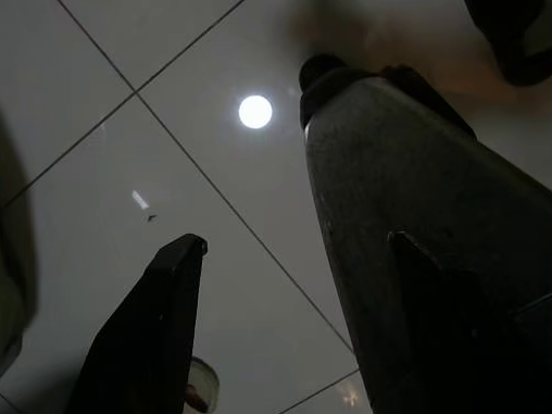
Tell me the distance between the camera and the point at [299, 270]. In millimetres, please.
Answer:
Seen from the camera, the point at [299, 270] lies at a depth of 705 millimeters.
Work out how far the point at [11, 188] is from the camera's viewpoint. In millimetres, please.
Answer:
From the lens, the point at [11, 188] is about 651 millimeters away.
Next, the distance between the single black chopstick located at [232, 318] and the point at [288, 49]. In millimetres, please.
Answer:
I can't spot any single black chopstick.
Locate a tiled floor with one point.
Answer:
[187, 59]
